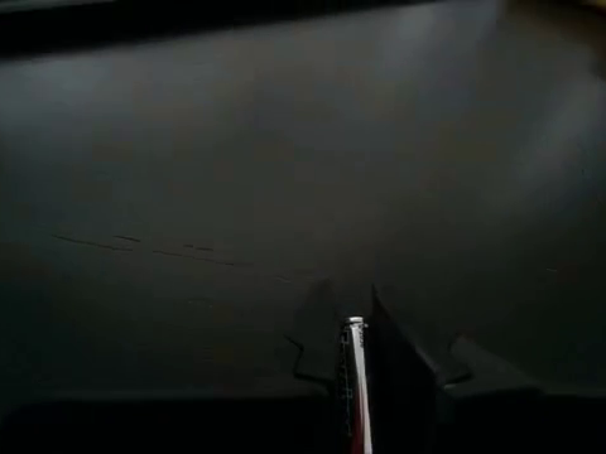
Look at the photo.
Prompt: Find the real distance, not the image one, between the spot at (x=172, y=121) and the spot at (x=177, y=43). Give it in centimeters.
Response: approximately 9.5 cm

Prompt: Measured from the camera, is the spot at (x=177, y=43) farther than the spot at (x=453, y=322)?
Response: yes

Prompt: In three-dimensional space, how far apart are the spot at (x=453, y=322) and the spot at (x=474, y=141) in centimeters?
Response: approximately 9.4 cm

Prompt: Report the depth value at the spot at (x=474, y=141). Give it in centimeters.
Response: approximately 17.0 cm

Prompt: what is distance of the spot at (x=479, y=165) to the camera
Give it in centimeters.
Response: approximately 15.8 cm

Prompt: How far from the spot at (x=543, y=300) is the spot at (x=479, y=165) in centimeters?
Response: approximately 6.4 cm

